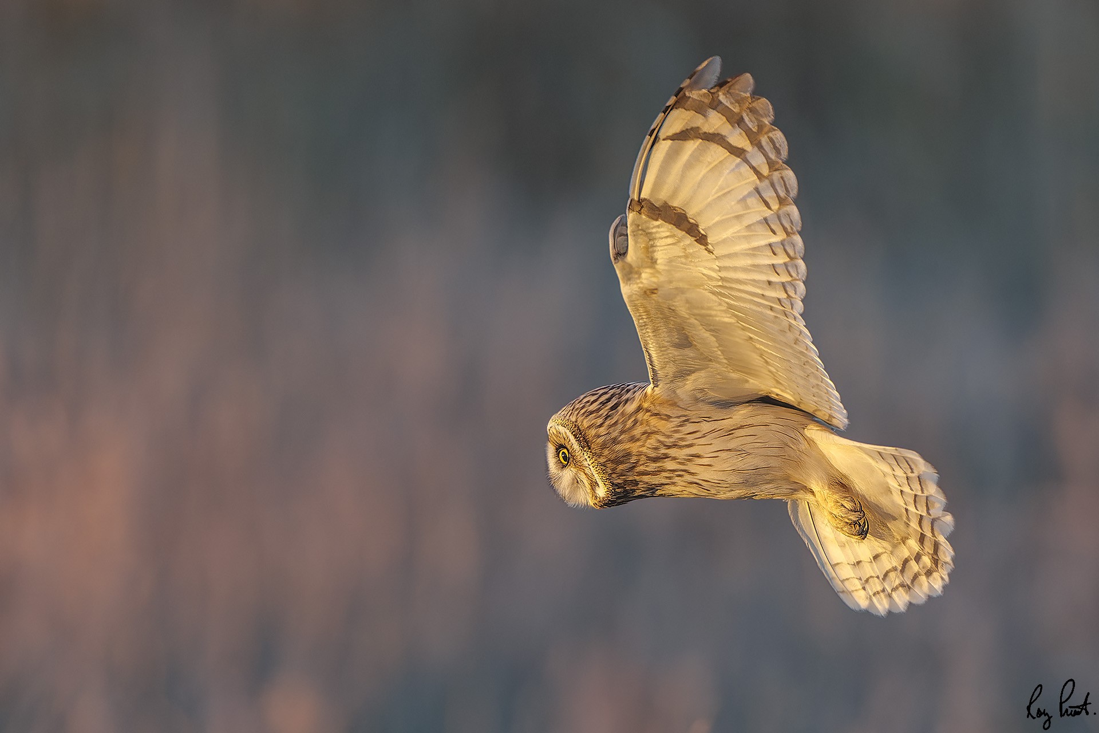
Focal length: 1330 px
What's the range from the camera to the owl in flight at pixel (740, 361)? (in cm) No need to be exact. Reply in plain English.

Close to 109 centimeters.

